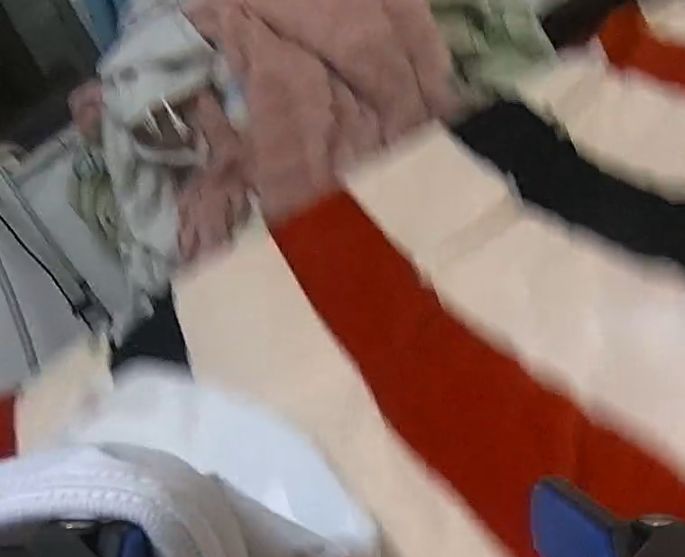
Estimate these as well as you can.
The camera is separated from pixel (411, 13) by 1234 mm.
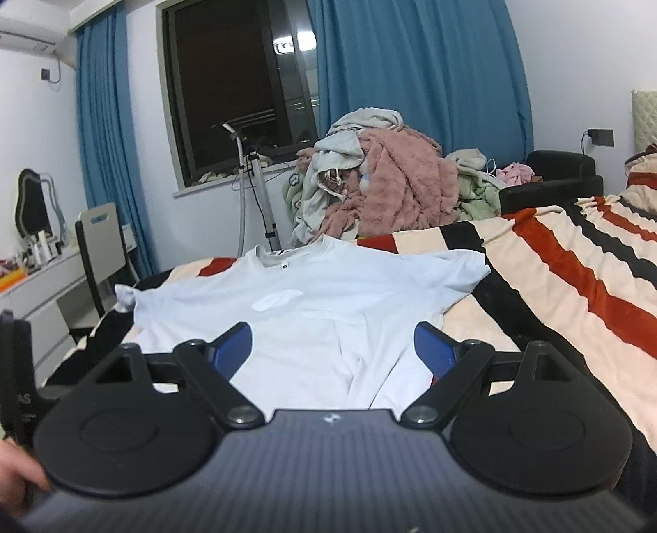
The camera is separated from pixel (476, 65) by 1516 mm.
